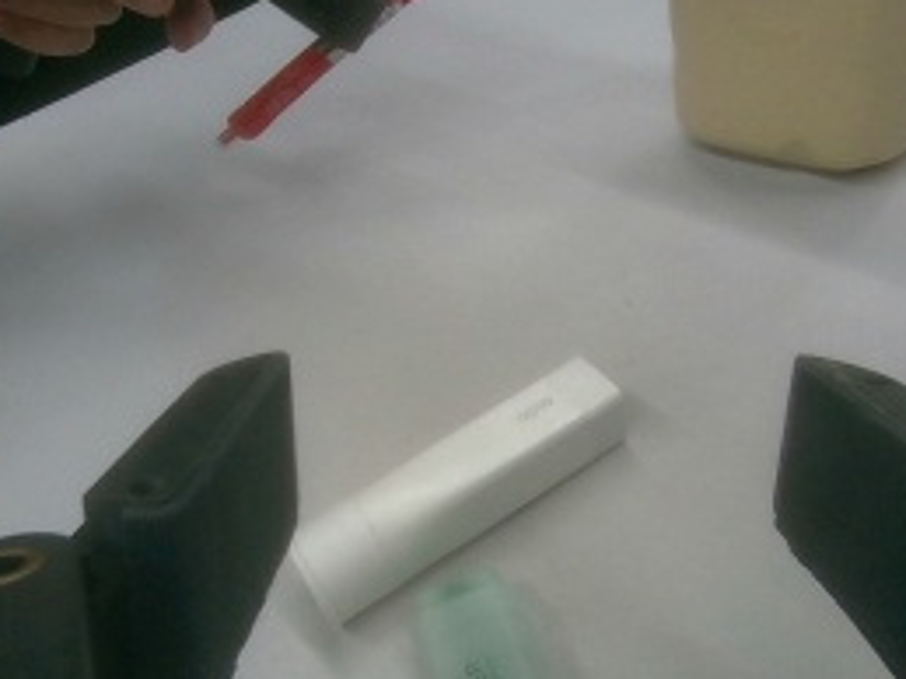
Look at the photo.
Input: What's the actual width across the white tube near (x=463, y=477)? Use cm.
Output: 2.4 centimeters
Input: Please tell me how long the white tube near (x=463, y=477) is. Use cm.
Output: 8.7 centimeters
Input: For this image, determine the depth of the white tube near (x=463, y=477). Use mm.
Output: 180 millimeters
